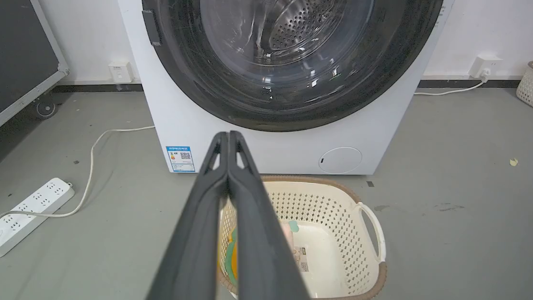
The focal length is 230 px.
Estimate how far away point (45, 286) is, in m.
0.514
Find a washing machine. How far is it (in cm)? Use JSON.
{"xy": [282, 43], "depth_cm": 48.2}
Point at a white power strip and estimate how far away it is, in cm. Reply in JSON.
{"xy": [16, 225], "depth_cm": 60.7}
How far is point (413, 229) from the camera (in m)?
0.570
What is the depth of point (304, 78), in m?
0.492
